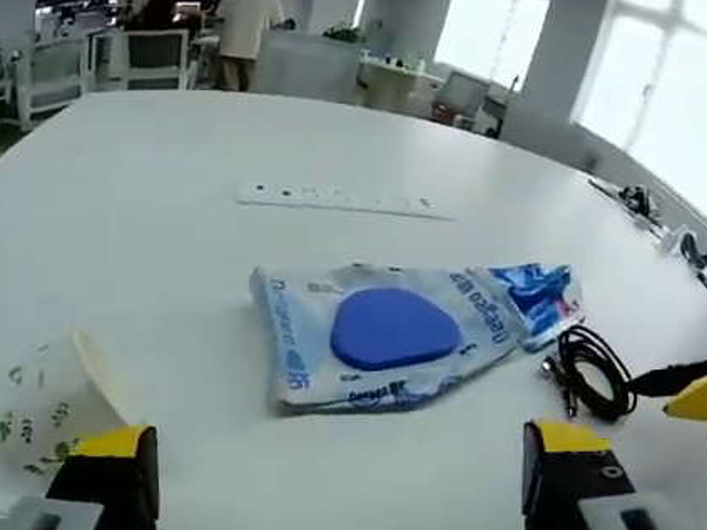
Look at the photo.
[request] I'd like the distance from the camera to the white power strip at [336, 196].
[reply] 44.0 cm
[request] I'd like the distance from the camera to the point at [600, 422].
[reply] 24.1 cm
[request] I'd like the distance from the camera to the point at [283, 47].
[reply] 133.6 cm
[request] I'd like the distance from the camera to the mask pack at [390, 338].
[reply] 25.5 cm
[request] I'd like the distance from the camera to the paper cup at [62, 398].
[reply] 10.6 cm
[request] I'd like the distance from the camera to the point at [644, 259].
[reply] 64.2 cm
